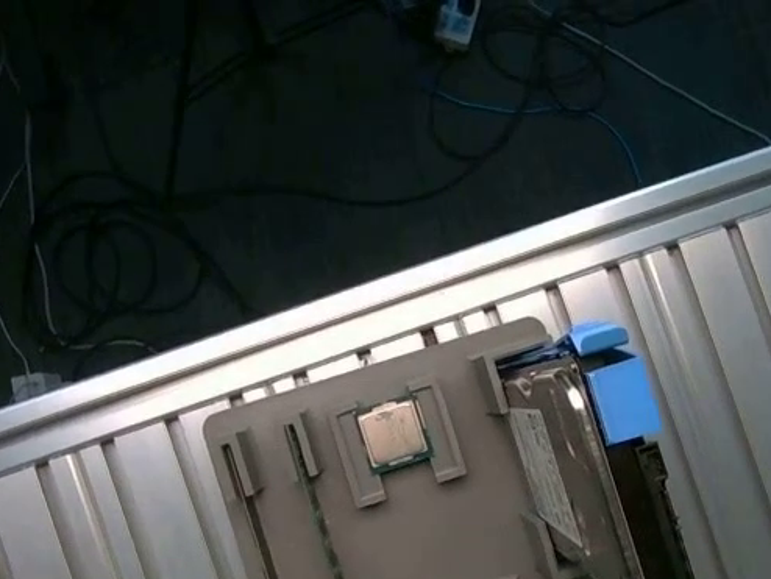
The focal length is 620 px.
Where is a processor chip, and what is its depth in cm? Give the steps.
Location: (394, 433)
Opposite edges: (384, 403), (403, 465)
Span in pixels = √((403 - 384)² + (465 - 403)²) = 65 px
True span ≈ 3.7 cm
Distance = focal length · true span / span in pixels = 620 · 3.7 / 65 = 35.3 cm
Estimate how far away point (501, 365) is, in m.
0.329
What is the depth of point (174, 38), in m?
1.189
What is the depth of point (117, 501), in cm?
35.9
